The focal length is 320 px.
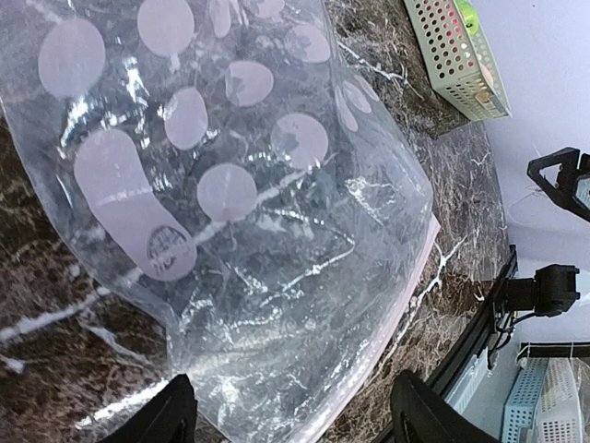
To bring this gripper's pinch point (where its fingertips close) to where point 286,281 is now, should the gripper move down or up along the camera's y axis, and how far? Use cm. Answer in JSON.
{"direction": "up", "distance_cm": 1.9}

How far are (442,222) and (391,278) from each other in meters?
0.14

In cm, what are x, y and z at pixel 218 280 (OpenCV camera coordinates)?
(-3.5, 2.9, 15.9)

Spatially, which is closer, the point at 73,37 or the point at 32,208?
the point at 73,37

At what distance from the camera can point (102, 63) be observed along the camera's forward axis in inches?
3.30

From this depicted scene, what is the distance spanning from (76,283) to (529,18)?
91.8 centimetres

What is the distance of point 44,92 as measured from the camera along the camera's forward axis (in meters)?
0.07

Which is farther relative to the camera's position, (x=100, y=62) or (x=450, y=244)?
(x=450, y=244)

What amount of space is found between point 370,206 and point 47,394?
0.793ft

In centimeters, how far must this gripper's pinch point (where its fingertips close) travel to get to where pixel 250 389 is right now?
8.1

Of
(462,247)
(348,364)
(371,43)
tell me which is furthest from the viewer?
(462,247)

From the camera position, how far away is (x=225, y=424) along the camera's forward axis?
0.15 m

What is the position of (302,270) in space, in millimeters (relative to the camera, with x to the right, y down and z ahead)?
(10, 30, 195)

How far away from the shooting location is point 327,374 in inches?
7.62

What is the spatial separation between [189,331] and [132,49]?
0.414 feet

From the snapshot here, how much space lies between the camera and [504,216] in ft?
1.95

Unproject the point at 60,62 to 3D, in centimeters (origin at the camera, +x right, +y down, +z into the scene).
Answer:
(-7.3, -5.1, 7.4)

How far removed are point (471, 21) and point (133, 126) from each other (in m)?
0.56

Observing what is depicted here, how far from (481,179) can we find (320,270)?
450 mm

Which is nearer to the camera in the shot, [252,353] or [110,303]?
[110,303]

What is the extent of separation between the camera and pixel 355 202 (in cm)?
23.6

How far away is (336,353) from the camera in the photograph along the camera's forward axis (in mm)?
203

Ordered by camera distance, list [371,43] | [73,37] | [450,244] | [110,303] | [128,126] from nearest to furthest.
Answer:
[73,37], [128,126], [110,303], [371,43], [450,244]

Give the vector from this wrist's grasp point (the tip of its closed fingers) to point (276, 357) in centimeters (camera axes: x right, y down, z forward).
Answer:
(-0.9, 2.5, 8.1)

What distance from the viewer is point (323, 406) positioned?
17.6 cm

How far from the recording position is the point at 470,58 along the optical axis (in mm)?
332

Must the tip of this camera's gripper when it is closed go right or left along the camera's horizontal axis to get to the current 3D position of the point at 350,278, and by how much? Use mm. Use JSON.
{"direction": "right", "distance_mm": 43}
